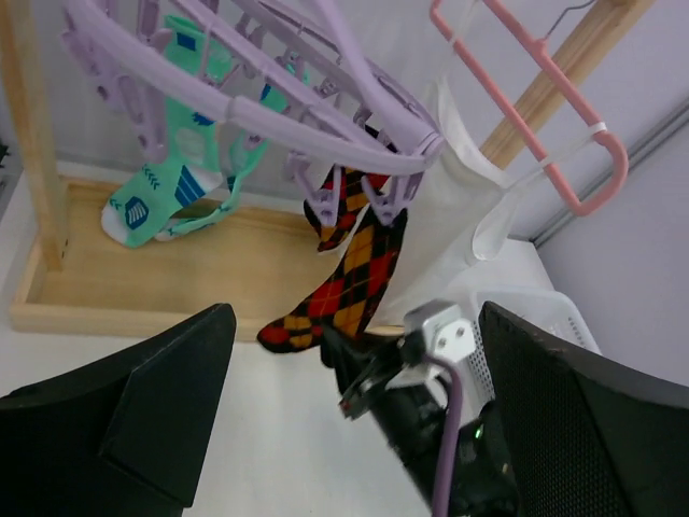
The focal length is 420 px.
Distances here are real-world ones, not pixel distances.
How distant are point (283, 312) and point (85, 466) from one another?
0.626 meters

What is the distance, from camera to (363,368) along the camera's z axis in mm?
354

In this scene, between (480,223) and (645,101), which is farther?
(645,101)

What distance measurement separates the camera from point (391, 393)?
0.342m

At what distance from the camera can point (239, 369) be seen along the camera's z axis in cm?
61.3

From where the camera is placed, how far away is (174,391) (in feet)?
0.342

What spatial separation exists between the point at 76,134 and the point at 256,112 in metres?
0.625

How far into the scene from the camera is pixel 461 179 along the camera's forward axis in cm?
51.6

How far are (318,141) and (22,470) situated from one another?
0.758 ft

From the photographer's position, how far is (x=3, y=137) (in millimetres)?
688

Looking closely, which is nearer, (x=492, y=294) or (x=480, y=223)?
(x=480, y=223)

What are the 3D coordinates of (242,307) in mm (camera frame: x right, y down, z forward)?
(-171, 77, 669)

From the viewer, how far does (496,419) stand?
292 mm

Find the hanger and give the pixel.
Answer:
(282, 114)

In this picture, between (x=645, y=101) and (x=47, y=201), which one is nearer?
(x=47, y=201)

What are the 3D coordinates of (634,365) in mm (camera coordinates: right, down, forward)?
(596, 223, 871)

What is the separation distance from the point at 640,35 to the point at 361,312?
2.321 feet

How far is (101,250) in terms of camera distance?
631 millimetres
